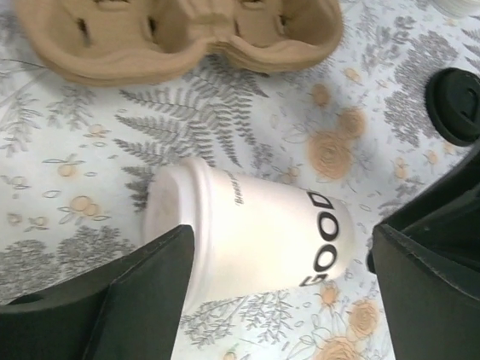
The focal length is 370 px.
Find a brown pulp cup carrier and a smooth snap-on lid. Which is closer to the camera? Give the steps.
Brown pulp cup carrier: pixel (124, 28), depth ~ 25.7 cm
Smooth snap-on lid: pixel (459, 108), depth ~ 38.1 cm
Comparison: 25.7 < 38.1
Closer: brown pulp cup carrier
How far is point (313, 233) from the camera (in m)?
0.224
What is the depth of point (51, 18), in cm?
20.9
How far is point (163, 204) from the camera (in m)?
0.205
